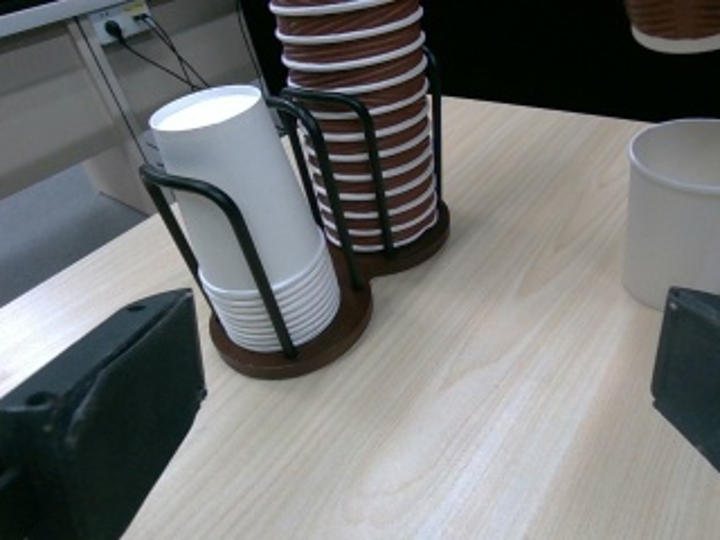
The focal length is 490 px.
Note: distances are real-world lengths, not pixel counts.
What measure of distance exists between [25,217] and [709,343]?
2383 millimetres

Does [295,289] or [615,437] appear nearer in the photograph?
[615,437]

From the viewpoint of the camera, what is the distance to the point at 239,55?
67.41 inches

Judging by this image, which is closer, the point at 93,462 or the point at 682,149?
the point at 93,462

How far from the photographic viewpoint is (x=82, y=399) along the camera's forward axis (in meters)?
0.063

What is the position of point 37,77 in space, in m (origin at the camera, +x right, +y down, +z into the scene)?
(-0.851, -0.509, 1.335)

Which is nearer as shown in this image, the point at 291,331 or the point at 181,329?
the point at 181,329

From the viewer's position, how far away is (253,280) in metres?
0.256

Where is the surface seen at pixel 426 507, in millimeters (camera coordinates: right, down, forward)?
(30, 107, 218)

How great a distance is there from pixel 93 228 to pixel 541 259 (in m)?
1.888

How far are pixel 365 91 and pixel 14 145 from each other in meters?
1.442

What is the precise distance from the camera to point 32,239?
1.862 m

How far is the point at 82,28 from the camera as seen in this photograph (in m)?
1.353

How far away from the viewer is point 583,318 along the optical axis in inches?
11.12

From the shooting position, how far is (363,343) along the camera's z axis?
0.299m

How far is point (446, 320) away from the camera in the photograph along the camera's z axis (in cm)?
30.2

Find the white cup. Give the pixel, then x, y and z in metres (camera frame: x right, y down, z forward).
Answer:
(707, 208), at (0.160, -0.029, 0.214)

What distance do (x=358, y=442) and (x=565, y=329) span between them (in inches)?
5.32
